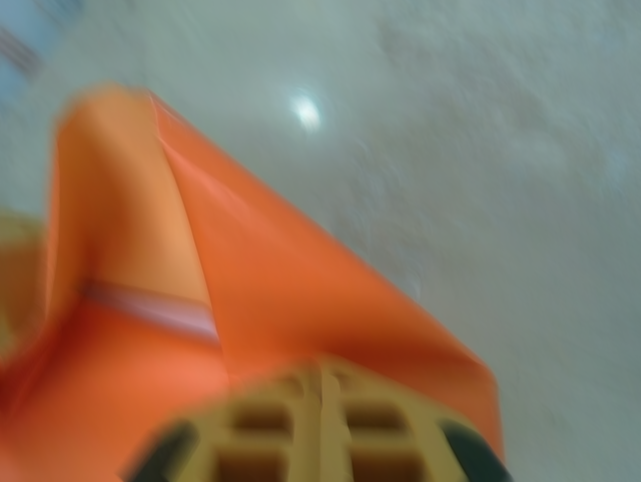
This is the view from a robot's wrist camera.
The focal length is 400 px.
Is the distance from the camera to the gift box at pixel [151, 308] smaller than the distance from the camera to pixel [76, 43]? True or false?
True
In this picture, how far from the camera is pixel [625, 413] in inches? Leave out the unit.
7.5
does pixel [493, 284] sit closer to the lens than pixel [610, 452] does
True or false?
False
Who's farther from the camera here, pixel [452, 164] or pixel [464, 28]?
pixel [464, 28]
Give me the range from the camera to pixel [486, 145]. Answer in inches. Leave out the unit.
10.6
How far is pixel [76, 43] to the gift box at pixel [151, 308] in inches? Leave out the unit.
21.4
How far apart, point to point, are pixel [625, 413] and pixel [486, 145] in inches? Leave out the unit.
6.8
